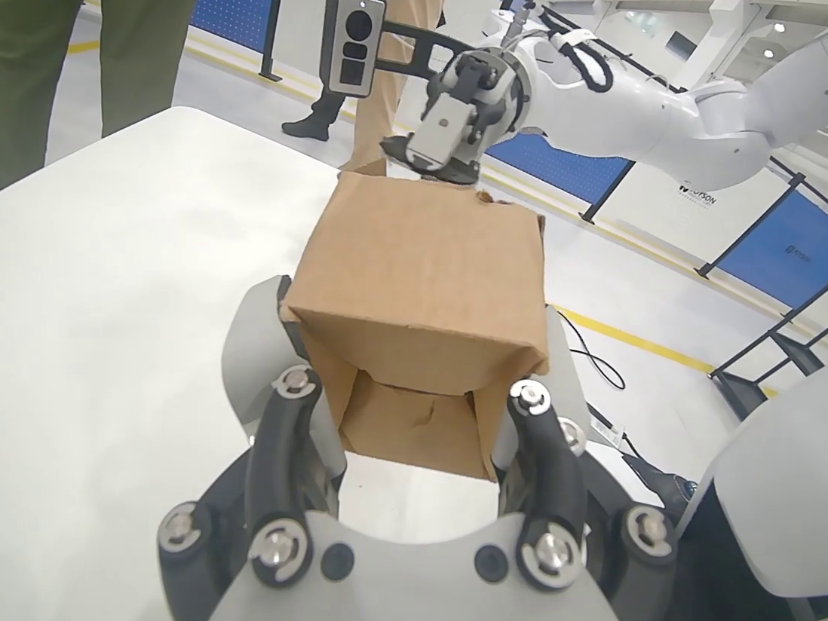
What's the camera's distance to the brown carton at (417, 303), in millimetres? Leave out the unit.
106

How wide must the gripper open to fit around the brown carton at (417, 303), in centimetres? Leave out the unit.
7.6

